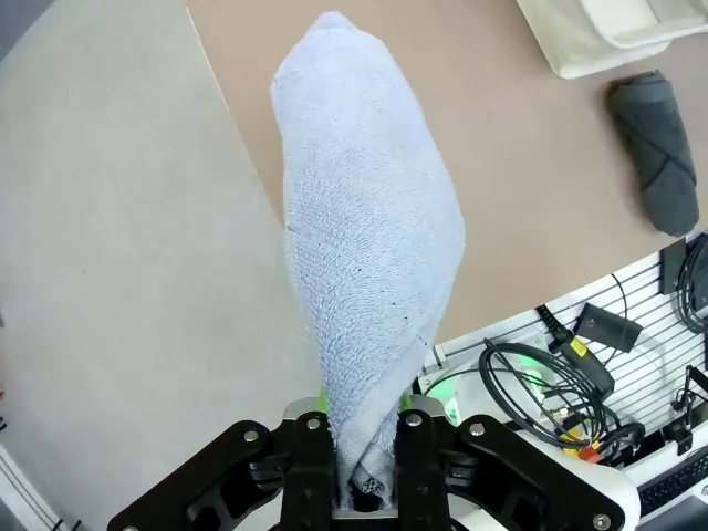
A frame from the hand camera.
the lavender-blue towel seen at (365,243) depth (from camera) (inches):
5
the surface at (578,31) depth (from camera) (inches):
12
the surface at (62,507) depth (from camera) (inches):
87
the surface at (561,496) depth (from camera) (inches):
3
the surface at (335,454) depth (from camera) (inches):
4
the surface at (125,58) depth (from camera) (inches):
49
proximity winner the surface at (538,170) vs the surface at (220,392):
surface at (538,170)
